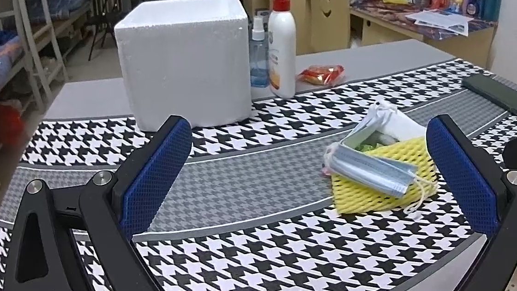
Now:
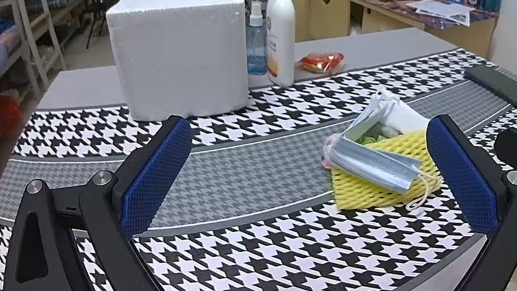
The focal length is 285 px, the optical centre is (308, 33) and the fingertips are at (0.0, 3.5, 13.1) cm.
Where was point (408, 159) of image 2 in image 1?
[405, 164]
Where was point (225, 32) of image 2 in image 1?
[228, 47]
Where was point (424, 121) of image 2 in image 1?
[421, 128]
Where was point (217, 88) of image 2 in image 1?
[221, 100]
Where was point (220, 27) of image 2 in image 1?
[224, 42]
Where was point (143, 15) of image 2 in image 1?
[150, 30]
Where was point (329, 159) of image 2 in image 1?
[329, 167]
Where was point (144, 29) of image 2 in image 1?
[151, 43]
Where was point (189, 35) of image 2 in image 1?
[194, 49]
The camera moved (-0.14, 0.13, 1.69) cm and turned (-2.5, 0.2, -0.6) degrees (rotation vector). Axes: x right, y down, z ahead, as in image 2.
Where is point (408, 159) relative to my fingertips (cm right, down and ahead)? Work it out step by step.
In image 1: (405, 164)
Lens distortion: too large to triangulate
Estimated depth: about 23.4 cm
Right of the camera: about 9.3 cm
Down from the camera: about 11.6 cm
Offset = (right, down, depth) - fingertips = (9.3, 11.6, 23.4) - (0.0, 3.5, 13.1) = (9.3, 8.1, 10.3) cm
If I closed now, would that point be between the fingertips? no
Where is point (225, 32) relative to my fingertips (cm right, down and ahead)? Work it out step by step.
In image 1: (228, 47)
Lens distortion: small
Corrected for the turn = (228, 47) rotated by (2.5, -0.2, 0.6) degrees = (227, 34)
Shift in x = 227 - 225 = 2 px, too small to triangulate
Estimated depth: about 33.5 cm
Right of the camera: about -10.0 cm
Down from the camera: about -0.1 cm
Offset = (right, down, depth) - fingertips = (-10.0, -0.1, 33.5) - (0.0, 3.5, 13.1) = (-10.0, -3.6, 20.4) cm
If I closed now, would that point be between the fingertips? no
